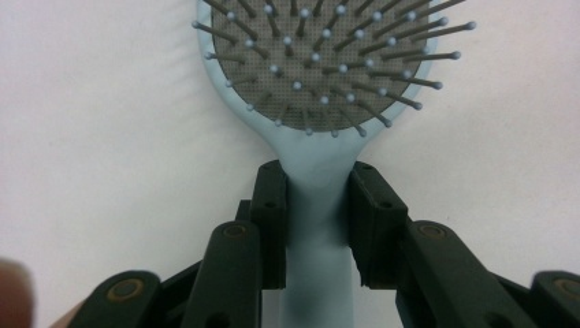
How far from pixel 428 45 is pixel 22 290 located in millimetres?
176

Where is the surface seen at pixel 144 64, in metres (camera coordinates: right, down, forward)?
(-0.054, -0.037, 0.110)

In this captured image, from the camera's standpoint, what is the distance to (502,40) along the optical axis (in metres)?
0.11

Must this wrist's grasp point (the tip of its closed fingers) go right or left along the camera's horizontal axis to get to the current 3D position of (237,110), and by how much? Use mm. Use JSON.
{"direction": "left", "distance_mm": 24}

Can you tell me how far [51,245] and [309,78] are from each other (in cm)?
12.3

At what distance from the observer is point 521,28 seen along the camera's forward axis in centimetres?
11.0

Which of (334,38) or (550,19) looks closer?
(334,38)

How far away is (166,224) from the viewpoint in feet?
0.39

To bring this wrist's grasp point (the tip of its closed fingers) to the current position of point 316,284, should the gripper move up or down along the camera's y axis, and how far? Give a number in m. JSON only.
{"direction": "down", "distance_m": 0.029}

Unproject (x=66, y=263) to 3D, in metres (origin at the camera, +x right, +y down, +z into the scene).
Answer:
(-0.091, 0.040, 0.120)

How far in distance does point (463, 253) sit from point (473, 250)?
74 millimetres

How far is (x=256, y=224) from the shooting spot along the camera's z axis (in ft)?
0.24

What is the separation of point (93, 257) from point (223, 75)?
0.10 metres

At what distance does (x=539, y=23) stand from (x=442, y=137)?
0.05m

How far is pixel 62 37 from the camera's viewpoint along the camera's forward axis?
10.9 centimetres

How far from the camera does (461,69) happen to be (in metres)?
0.11

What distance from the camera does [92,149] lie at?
114mm

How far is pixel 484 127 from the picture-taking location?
0.377 ft

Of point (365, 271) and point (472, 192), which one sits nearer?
point (365, 271)

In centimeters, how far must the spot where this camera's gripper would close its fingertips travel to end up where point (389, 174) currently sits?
3.0

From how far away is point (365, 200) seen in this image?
7.8 cm

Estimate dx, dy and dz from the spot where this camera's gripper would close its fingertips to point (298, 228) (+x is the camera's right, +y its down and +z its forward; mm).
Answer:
(-7, 12, -24)

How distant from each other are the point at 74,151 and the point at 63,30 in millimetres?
44

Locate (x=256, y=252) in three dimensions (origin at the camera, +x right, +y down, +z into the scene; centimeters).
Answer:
(-0.7, 1.9, 6.4)

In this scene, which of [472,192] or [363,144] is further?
[472,192]
